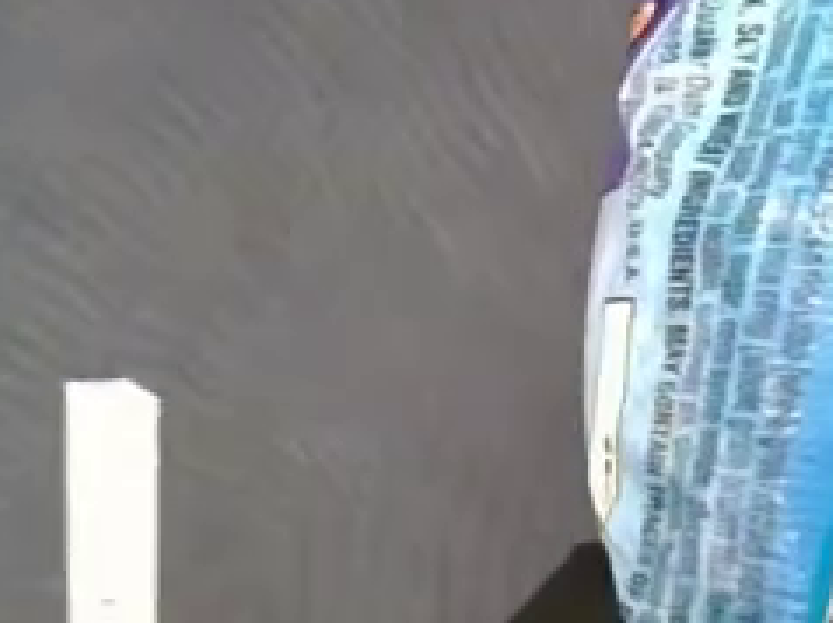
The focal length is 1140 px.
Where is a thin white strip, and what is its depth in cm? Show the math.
Position in the image: (110, 589)
Opposite edges: (68, 593), (159, 593)
Size in the image = 159 − 68 = 91 px
True size ≈ 1.3 cm
Distance from the camera = focal length × true size ÷ size in the image = 1140 × 1.3 ÷ 91 = 16.3 cm
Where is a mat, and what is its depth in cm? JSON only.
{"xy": [295, 180], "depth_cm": 17.5}
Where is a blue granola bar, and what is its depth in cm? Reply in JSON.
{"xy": [799, 285], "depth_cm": 8.9}
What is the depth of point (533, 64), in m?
0.183
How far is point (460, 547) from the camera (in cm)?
17.5
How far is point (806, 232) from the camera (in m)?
0.089
